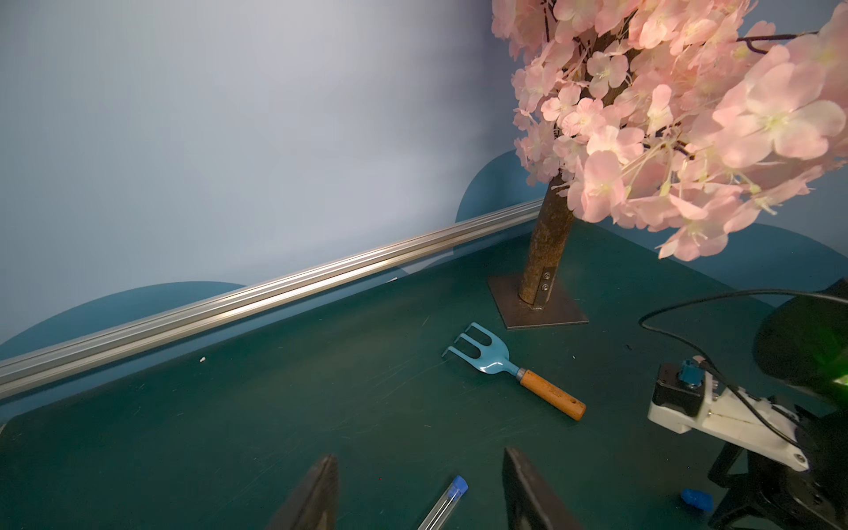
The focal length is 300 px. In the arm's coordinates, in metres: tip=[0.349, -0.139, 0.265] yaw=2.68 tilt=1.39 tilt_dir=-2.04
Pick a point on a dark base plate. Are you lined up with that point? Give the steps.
Dark base plate: at (541, 316)
Going straight down, the gripper lands: below the image
Gap right in the image: about 0.199 m
Gap up in the image: about 0.311 m
Image right, in the arm's axes = (cos(yaw), sin(yaw)) = (cos(2.68), sin(2.68)) = (-0.895, 0.445)
Image up, in the arm's axes = (-sin(yaw), cos(yaw)) = (-0.445, -0.895)
Move = gap right * image right + gap up * image up = 0.199 * (-0.895, 0.445) + 0.311 * (-0.445, -0.895) = (-0.317, -0.190) m
Goal = tip + move = (0.349, -0.139) + (-0.317, -0.190) = (0.032, -0.329) m
Length of the move = sqrt((-0.317)^2 + (-0.190)^2) = 0.370 m
Lined up (within 0.02 m)? 0.370 >= 0.02, so no
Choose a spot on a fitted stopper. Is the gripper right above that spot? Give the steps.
Fitted stopper: at (457, 486)
Going straight down, the gripper lands: below the image
Gap right in the image: about 0.038 m
Gap up in the image: about 0.083 m
Image right, in the arm's axes = (cos(yaw), sin(yaw)) = (cos(2.68), sin(2.68)) = (-0.895, 0.445)
Image up, in the arm's axes = (-sin(yaw), cos(yaw)) = (-0.445, -0.895)
Move = gap right * image right + gap up * image up = 0.038 * (-0.895, 0.445) + 0.083 * (-0.445, -0.895) = (-0.071, -0.057) m
Goal = tip + move = (0.349, -0.139) + (-0.071, -0.057) = (0.278, -0.196) m
Length of the move = sqrt((-0.071)^2 + (-0.057)^2) = 0.091 m
Lined up (within 0.02 m)? 0.091 >= 0.02, so no
